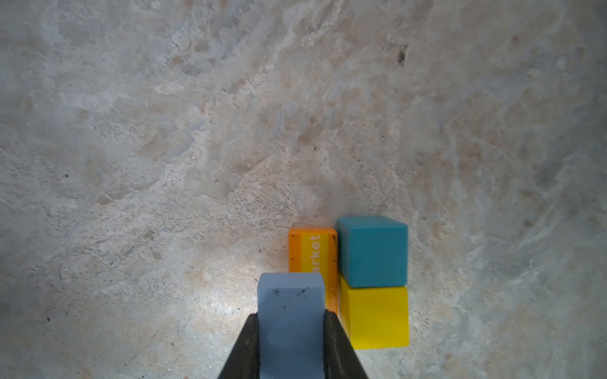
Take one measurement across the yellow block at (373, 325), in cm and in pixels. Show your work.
Actual size ≈ 3.0 cm
Edges: (372, 287), (374, 348)
Apparent size = √((374 - 372)² + (348 - 287)²) = 61 px
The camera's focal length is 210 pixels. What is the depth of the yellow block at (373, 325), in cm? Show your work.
Distance from the camera = focal length × actual size / apparent size = 210 × 3.0 / 61 = 10.3 cm
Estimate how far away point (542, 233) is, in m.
0.134
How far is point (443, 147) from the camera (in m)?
0.130
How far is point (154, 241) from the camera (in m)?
0.138
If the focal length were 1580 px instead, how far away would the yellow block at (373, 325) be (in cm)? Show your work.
Distance from the camera = focal length × actual size / apparent size = 1580 × 3.0 / 61 = 77.7 cm
